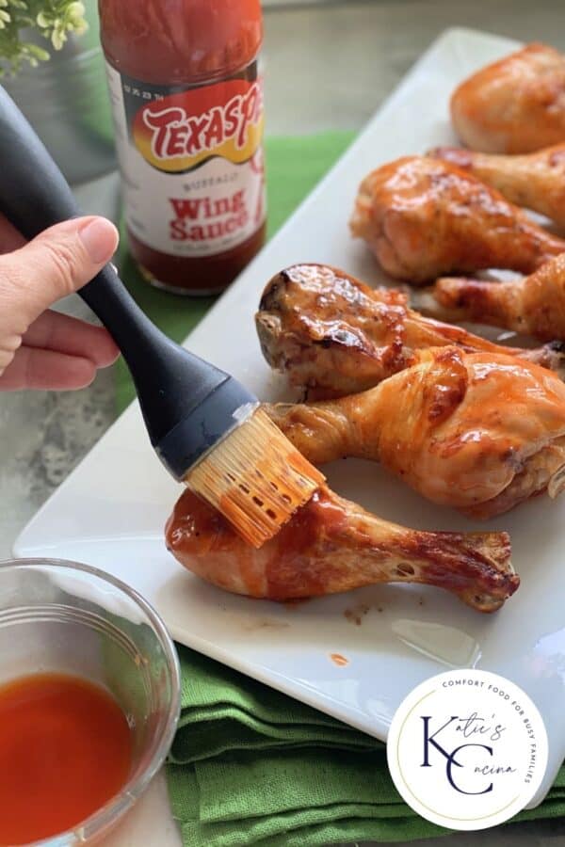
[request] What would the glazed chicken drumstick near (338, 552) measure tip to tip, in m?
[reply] 0.126 meters
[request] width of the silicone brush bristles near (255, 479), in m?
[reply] 0.038 meters
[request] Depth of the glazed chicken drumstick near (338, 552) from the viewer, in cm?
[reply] 59.7 centimeters
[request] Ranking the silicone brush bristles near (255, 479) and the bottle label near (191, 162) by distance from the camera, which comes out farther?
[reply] the bottle label
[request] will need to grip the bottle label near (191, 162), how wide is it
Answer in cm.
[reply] 6.1 centimeters
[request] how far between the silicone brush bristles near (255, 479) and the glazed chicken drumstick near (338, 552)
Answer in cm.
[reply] 4.1 centimeters
